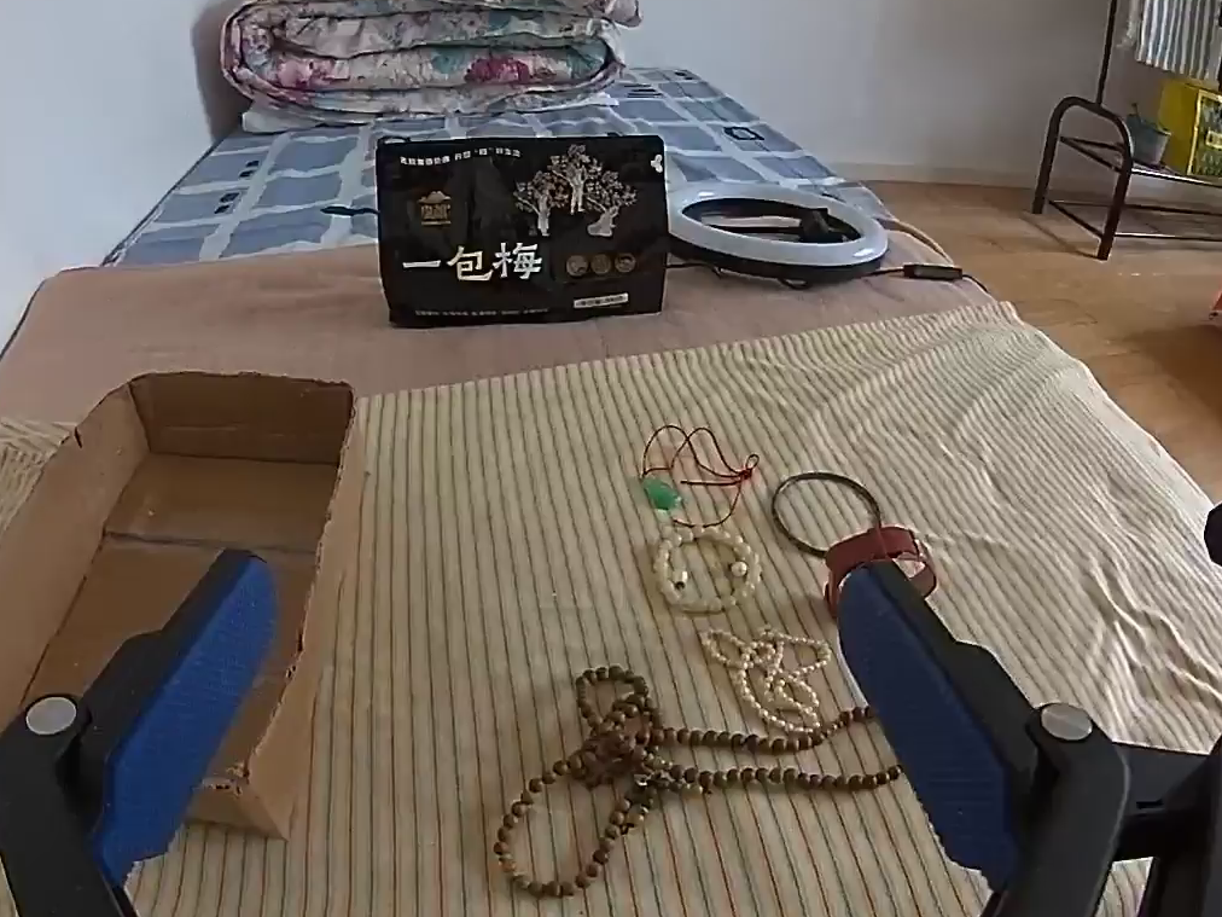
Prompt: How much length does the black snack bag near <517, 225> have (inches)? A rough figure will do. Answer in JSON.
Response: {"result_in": 9}

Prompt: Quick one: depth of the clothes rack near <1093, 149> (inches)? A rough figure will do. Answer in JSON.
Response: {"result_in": 65}

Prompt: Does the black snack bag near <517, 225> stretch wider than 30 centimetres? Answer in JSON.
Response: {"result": false}

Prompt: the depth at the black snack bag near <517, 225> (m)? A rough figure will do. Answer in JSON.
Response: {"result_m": 0.59}

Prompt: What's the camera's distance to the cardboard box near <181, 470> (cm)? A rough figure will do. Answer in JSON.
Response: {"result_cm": 43}

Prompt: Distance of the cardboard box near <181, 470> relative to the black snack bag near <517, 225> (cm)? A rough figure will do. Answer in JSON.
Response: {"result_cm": 32}

